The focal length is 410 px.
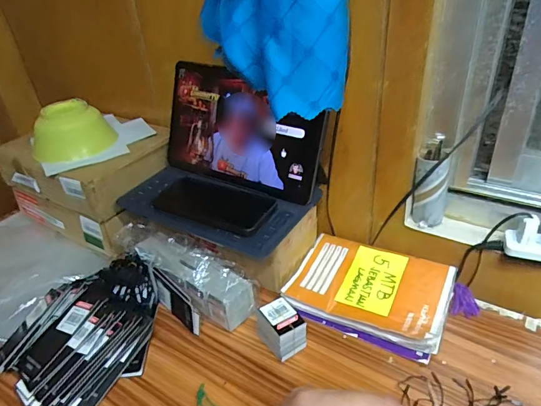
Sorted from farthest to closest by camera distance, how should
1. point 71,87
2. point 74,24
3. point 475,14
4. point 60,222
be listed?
point 71,87 → point 74,24 → point 60,222 → point 475,14

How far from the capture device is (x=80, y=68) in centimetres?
86.6

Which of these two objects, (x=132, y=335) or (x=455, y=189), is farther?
(x=455, y=189)

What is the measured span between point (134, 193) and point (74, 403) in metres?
0.30

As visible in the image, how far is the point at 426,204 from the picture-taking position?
1.851 feet

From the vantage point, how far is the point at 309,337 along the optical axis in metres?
0.52

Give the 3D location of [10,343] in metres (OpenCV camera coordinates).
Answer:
(-0.330, 0.179, 0.523)

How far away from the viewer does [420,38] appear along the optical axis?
1.493 feet

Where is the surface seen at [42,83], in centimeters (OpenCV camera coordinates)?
(-52.2, -27.5, 94.4)

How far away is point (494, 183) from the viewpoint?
57.6cm

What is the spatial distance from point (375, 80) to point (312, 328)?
1.058 feet

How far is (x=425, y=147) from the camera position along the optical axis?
1.820ft

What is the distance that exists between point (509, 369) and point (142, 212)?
512 mm

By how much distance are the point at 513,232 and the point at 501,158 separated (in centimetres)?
10.1

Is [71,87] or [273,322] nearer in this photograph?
[273,322]

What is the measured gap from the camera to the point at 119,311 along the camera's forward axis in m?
0.52

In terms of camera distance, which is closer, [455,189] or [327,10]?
[327,10]

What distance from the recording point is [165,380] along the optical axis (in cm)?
49.3

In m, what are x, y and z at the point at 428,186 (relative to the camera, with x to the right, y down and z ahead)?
(0.209, -0.022, 0.545)

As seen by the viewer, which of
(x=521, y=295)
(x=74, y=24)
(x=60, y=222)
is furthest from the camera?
(x=74, y=24)

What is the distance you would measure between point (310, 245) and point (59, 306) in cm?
35.6

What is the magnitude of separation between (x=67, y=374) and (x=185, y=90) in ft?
1.40

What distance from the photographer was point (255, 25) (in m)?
0.43
